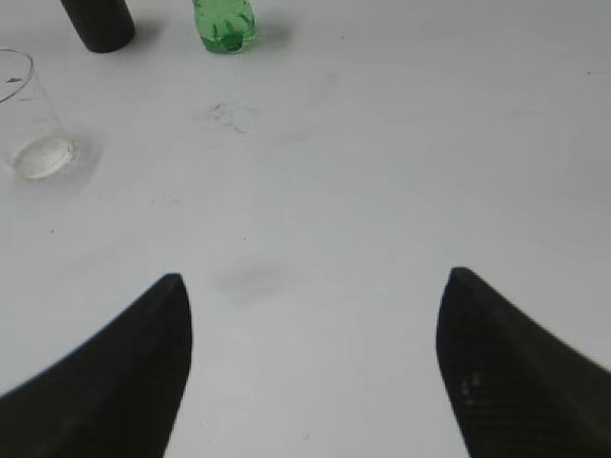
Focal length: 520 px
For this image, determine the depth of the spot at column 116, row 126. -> Its depth is about 19.4 inches.
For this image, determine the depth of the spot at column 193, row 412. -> Its depth is about 13.1 inches.
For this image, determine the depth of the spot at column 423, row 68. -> Its depth is about 19.7 inches.
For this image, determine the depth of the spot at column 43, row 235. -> Its depth is about 16.8 inches.
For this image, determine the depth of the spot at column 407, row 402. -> Its depth is about 12.7 inches.
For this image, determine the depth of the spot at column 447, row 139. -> Its depth is about 17.4 inches.
